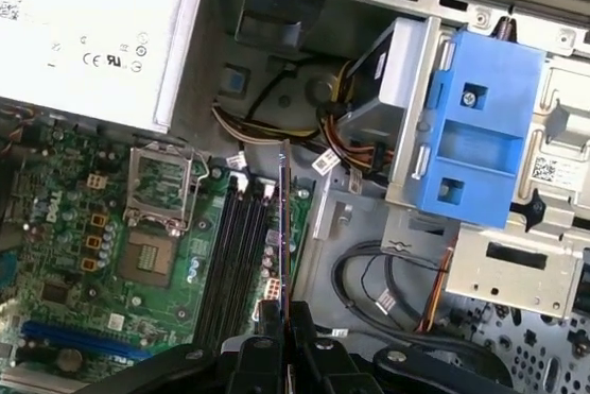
the blue drive bracket seen at (474, 121) breadth	0.046 m
deeper object, the green motherboard vs the white printed label seen at (562, 173)	The green motherboard
the blue drive bracket seen at (474, 121) distance from viewpoint	0.185 m
